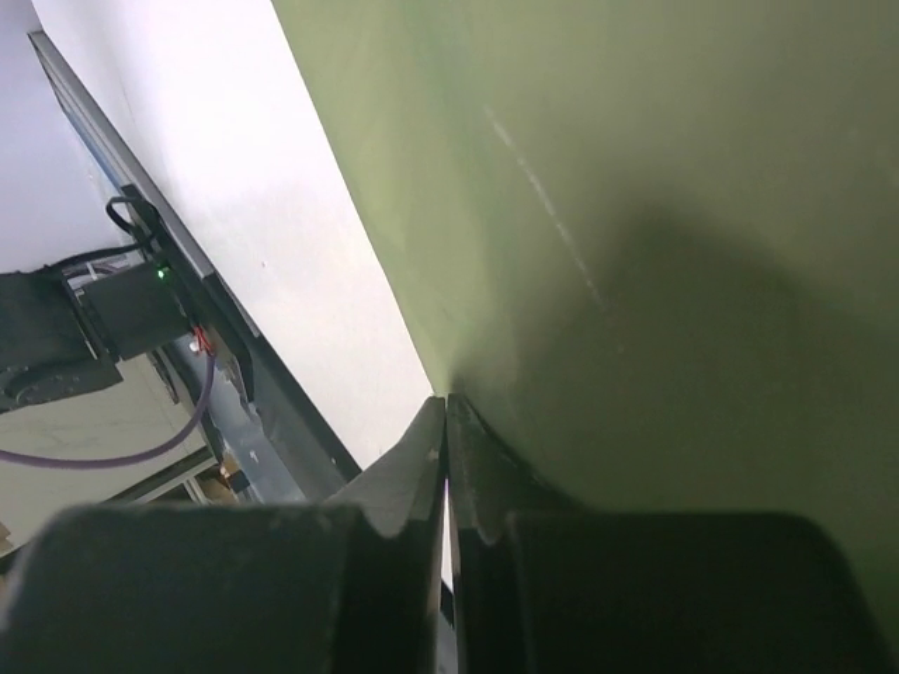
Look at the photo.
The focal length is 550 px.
left or right the green paper seen at (632, 211) ... Right
the green paper seen at (632, 211) z-depth ... 8.2 centimeters
